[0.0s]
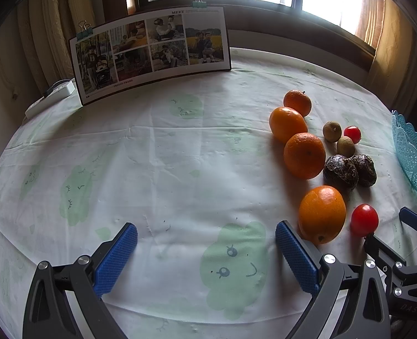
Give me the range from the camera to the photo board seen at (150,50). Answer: 8.9 inches
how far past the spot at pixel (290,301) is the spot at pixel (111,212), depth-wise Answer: 1.6 inches
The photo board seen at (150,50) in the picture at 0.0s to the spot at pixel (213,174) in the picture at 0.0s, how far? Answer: 9.7 inches
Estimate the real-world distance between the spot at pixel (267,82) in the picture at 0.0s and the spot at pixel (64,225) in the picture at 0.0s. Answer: 13.6 inches
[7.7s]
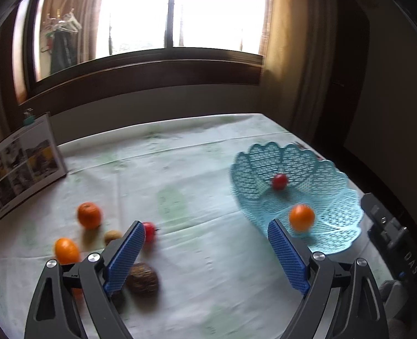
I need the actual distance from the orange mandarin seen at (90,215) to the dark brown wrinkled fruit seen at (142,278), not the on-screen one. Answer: 4.4 inches
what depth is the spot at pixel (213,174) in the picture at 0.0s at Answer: 5.5 inches
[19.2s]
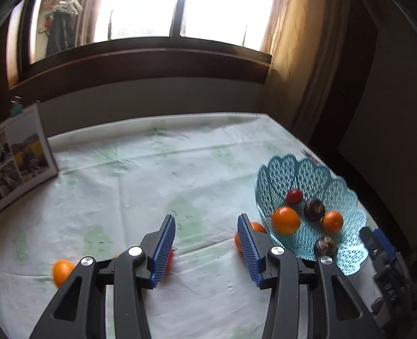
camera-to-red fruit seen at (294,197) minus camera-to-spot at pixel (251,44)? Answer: -17.9 inches
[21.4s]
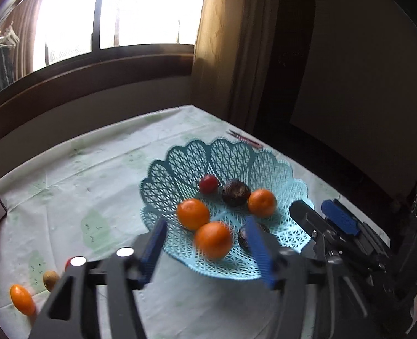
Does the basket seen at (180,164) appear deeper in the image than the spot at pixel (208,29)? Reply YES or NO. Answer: NO
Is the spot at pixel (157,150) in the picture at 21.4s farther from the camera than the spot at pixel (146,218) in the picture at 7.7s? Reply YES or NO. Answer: YES
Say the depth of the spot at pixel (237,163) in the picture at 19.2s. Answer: 12.4 inches
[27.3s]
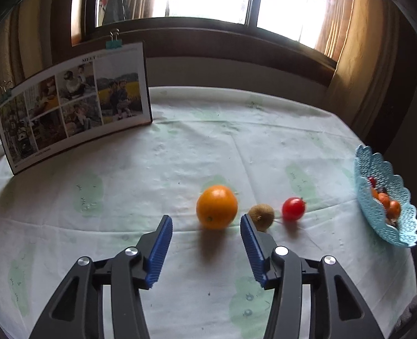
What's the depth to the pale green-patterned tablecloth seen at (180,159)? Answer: 8.4 inches
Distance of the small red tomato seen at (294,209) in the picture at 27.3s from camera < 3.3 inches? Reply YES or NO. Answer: NO
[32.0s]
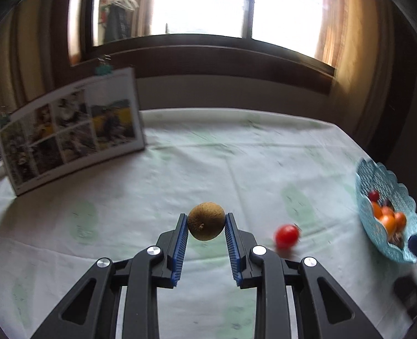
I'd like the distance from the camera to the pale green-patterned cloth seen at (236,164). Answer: 9.9 inches
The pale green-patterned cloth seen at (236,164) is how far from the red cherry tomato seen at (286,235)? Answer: 5.3 inches
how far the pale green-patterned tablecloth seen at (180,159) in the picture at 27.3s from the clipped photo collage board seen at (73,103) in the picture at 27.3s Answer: 7.5 inches
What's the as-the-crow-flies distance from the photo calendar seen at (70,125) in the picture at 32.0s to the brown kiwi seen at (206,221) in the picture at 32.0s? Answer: 9.8 inches
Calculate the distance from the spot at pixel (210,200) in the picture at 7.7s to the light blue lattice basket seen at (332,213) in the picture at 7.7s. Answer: 7.9 inches
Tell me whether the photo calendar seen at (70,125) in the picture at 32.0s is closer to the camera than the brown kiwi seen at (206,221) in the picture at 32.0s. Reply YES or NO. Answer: NO
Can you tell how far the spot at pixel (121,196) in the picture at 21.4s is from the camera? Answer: 9.0 inches
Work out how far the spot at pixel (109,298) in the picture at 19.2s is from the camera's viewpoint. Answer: 4.6 inches
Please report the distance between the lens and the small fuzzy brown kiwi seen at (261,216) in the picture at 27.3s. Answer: 5.7 inches
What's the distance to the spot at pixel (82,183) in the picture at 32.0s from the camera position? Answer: 7.9 inches
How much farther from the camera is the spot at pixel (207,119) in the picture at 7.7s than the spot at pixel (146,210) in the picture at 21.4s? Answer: 11.6 inches
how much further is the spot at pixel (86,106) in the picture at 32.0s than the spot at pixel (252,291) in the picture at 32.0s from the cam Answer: 3.0 inches
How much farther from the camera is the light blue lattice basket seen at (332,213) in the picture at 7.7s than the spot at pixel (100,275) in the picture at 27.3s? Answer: 6.0 inches
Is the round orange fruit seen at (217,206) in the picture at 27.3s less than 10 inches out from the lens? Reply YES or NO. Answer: YES
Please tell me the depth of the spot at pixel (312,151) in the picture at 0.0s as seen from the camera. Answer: 4.6 inches
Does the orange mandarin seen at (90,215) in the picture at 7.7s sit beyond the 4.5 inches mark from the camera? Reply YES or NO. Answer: YES
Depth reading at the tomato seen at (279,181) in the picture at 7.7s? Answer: 10.1 inches
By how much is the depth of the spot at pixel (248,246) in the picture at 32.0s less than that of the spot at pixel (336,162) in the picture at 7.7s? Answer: 57.6 inches
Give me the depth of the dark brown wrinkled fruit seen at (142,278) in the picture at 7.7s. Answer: 5.2 inches
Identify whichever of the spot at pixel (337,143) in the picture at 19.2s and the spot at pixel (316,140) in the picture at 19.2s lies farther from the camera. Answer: the spot at pixel (337,143) in the picture at 19.2s
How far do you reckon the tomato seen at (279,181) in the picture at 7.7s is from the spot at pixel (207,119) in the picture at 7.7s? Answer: 11.0 inches
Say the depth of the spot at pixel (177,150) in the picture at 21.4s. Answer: 9.6 inches
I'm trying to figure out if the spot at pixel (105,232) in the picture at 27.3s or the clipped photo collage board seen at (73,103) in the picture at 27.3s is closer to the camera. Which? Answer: the spot at pixel (105,232) in the picture at 27.3s
